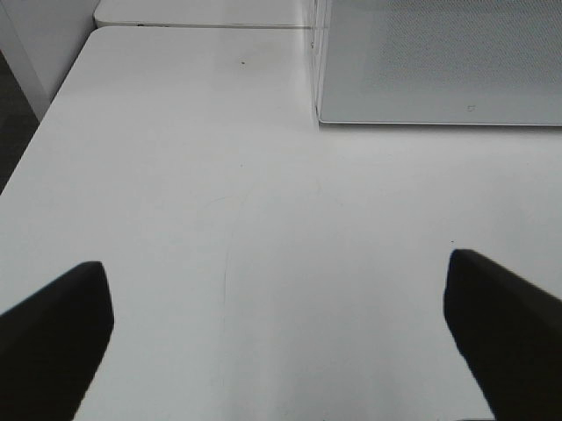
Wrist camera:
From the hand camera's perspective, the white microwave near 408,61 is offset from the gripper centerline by 3.6 cm up.
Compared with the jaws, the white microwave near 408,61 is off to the right.
